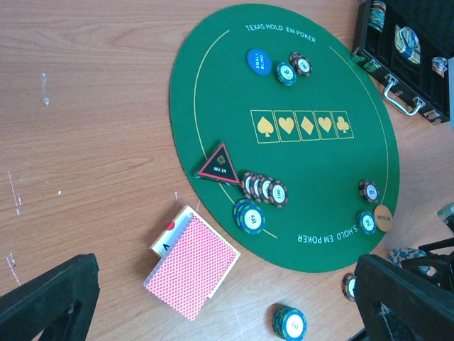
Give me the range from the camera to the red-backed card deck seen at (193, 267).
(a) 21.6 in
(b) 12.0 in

(b) 12.0 in

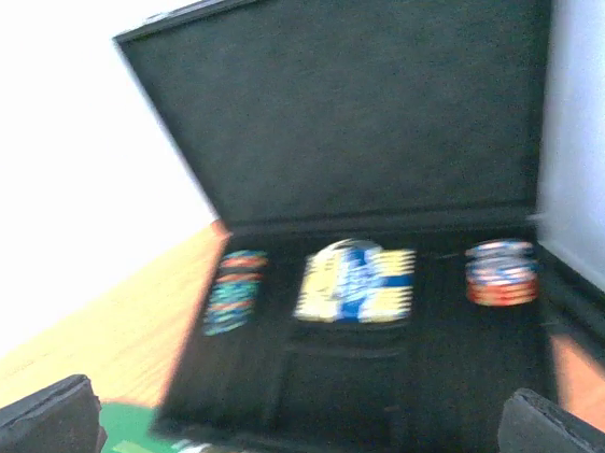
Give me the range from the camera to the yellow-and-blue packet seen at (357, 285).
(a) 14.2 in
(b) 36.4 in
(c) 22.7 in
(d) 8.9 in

(a) 14.2 in

